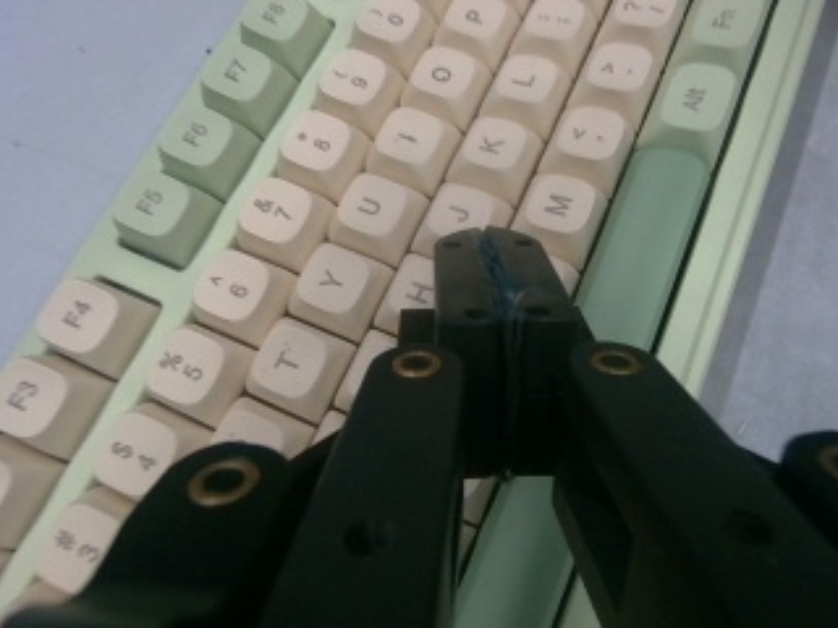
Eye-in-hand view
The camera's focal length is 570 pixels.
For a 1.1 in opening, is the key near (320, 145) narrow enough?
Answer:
yes
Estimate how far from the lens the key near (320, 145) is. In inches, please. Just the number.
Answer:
5.1
